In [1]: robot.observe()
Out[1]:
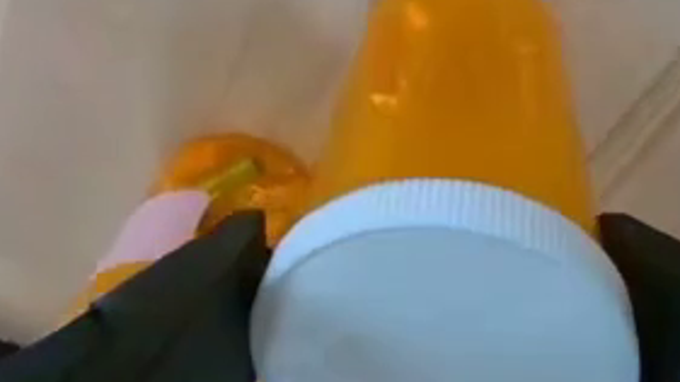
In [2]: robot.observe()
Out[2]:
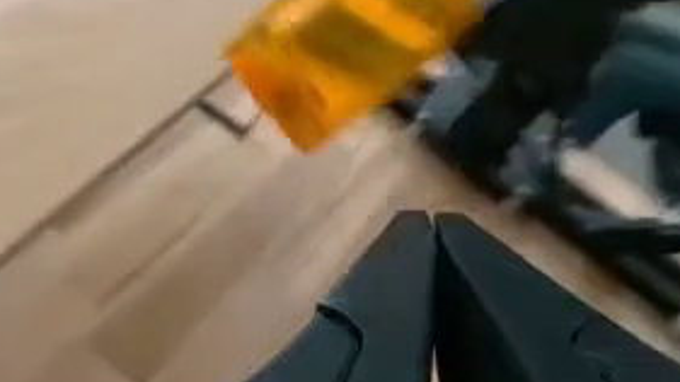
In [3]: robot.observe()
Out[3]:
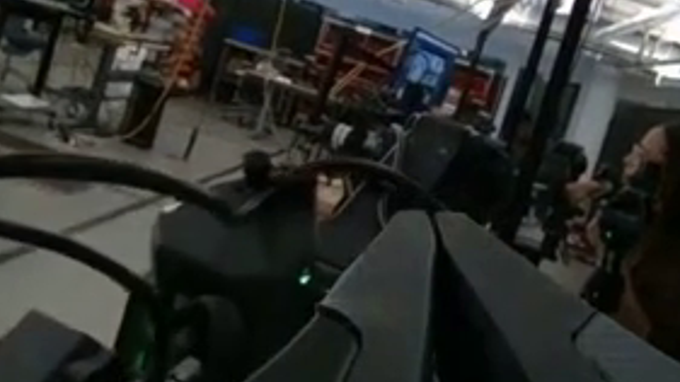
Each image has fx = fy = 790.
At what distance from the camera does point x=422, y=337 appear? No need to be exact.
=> 0.07 m.
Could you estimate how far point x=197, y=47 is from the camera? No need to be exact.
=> 5.66 m.
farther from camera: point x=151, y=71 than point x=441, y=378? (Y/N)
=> Y.
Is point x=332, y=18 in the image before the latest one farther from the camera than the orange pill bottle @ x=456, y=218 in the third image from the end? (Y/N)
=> Y.
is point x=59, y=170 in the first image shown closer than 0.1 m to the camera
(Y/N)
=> N.
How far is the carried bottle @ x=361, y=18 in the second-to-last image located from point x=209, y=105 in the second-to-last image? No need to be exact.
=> 0.42 m.
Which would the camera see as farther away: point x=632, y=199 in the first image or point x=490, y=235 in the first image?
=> Point x=632, y=199 in the first image.
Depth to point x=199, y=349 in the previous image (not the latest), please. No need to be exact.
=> 0.45 m.
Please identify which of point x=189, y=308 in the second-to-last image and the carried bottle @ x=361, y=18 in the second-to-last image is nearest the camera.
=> The carried bottle @ x=361, y=18 in the second-to-last image.
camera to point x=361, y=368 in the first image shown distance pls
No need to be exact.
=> 0.09 m.
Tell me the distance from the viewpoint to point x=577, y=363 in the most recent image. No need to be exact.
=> 0.07 m.
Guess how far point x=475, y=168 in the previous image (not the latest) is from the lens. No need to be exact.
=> 0.70 m.
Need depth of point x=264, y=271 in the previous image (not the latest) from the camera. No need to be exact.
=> 0.51 m.
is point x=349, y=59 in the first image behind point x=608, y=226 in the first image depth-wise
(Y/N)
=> Y.
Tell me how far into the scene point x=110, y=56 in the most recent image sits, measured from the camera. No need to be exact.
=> 5.60 m.
